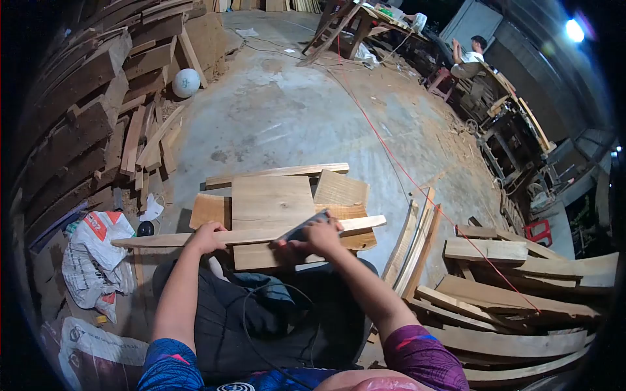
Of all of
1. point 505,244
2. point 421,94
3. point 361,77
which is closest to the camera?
point 505,244

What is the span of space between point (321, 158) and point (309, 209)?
15.09 inches

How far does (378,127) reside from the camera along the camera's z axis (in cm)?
125.0

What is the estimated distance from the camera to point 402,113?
1.46 meters

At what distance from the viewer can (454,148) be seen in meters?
1.56

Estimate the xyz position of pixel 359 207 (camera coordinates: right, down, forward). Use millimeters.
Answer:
(170, 34, 822)

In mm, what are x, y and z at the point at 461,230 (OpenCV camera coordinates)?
(951, 210, 1085)

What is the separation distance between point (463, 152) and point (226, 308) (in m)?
2.19

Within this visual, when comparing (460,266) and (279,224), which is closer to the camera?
(279,224)

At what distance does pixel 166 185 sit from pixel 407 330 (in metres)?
0.97

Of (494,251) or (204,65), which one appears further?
(204,65)

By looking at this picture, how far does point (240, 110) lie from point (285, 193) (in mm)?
658

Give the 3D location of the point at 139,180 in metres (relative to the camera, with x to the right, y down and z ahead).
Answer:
(-0.748, -0.076, 0.588)

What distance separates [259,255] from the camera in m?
0.57

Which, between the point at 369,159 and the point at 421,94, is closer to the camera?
the point at 369,159

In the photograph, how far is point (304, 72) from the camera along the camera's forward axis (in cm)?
136.7

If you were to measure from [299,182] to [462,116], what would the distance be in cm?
295.4

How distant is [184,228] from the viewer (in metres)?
0.67

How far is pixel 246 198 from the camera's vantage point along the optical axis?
65.0 cm

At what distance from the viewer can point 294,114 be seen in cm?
110.0

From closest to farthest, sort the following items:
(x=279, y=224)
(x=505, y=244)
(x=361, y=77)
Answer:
(x=279, y=224), (x=505, y=244), (x=361, y=77)

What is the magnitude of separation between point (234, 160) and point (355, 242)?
0.63 m

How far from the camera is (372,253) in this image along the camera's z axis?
863 millimetres
